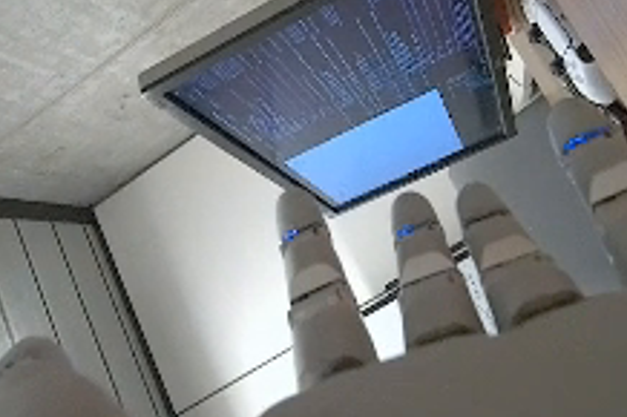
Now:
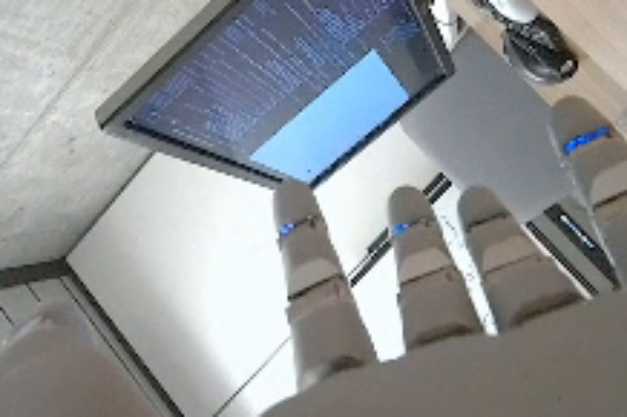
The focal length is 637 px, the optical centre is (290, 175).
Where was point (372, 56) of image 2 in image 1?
[433, 95]
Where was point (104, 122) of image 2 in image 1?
[146, 87]
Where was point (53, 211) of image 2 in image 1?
[91, 159]
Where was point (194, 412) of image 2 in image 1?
[178, 394]
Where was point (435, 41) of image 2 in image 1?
[503, 99]
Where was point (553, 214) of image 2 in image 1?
hidden
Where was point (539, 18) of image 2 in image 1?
[616, 104]
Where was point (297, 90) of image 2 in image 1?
[349, 108]
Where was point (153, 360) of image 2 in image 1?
[152, 332]
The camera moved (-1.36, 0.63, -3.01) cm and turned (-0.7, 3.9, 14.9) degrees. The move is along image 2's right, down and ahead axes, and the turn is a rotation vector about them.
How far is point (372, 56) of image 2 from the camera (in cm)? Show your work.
Match in image 1: (433, 95)
Lens distortion: small, but non-square pixels can throw off triangulation
Depth: about 94.2 cm
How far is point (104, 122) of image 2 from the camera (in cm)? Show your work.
Match in image 1: (146, 87)
Lens distortion: small, but non-square pixels can throw off triangulation
Depth: about 69.0 cm
